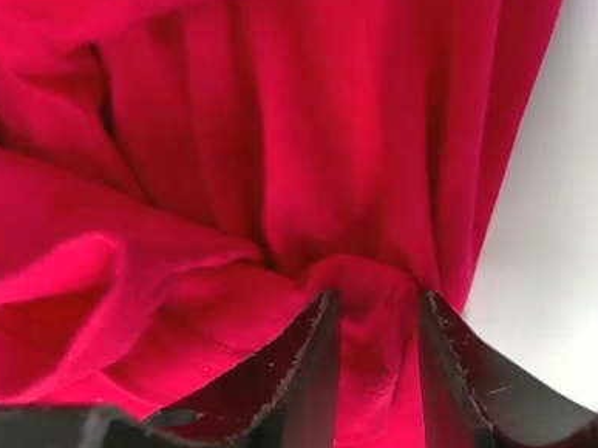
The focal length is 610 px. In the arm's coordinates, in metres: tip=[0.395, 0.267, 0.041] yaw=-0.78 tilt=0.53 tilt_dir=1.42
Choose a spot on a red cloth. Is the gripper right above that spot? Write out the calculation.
Red cloth: pixel (201, 93)
Going straight down, the gripper lands at: (377, 301)
Offset right in the picture: about -0.046 m
Offset up in the picture: about 0.047 m
Picture right, in the arm's axes = (cos(yaw), sin(yaw)) = (cos(-0.78), sin(-0.78)) = (0.711, -0.703)
Picture up, in the arm's axes = (-sin(yaw), cos(yaw)) = (0.703, 0.711)
Move = offset right * picture right + offset up * picture up = -0.046 * (0.711, -0.703) + 0.047 * (0.703, 0.711) = (0.000, 0.066) m
New position = tip + move = (0.395, 0.267) + (0.000, 0.066) = (0.395, 0.333) m
Distance to move = sqrt(0.000^2 + 0.066^2) = 0.066 m
Lined up (within 0.02 m)? 0.066 >= 0.02, so no
